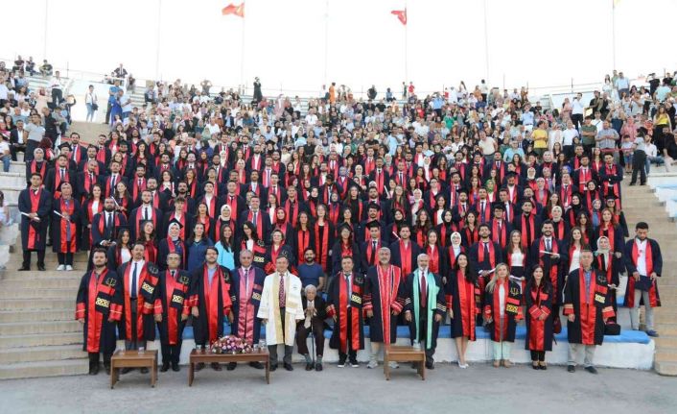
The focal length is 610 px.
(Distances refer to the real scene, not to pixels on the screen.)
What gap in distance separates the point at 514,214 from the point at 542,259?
4.86ft

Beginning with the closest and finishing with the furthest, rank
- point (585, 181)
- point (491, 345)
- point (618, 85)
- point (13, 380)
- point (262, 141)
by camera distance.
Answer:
point (13, 380), point (491, 345), point (585, 181), point (262, 141), point (618, 85)

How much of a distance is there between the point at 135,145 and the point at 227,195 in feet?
10.5

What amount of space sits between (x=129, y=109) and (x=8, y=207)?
8.83m

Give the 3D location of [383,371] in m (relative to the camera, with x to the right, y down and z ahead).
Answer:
(0.59, 2.17, 8.09)

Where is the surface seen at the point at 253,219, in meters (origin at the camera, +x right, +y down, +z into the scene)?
(-1.35, 0.20, 9.73)

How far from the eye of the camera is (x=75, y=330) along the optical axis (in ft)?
27.2

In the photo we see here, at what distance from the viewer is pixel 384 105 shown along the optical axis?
2308 centimetres

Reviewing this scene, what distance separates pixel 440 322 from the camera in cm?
863

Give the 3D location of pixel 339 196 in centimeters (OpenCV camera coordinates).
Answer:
(3, -20, 1134)

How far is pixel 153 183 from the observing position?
995cm

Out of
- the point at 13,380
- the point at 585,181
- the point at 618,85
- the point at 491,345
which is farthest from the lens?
the point at 618,85

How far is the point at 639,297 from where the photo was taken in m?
8.88

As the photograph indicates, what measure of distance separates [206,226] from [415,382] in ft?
13.4

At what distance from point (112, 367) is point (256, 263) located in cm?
257

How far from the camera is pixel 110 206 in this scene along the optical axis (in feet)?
30.3

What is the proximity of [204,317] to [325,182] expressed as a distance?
168 inches

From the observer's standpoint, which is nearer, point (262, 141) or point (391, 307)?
point (391, 307)

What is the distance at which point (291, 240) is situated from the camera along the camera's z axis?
949 cm

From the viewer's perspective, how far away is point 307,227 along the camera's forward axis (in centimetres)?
955

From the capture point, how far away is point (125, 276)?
791cm

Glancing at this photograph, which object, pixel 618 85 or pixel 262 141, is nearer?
pixel 262 141

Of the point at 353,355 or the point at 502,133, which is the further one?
the point at 502,133
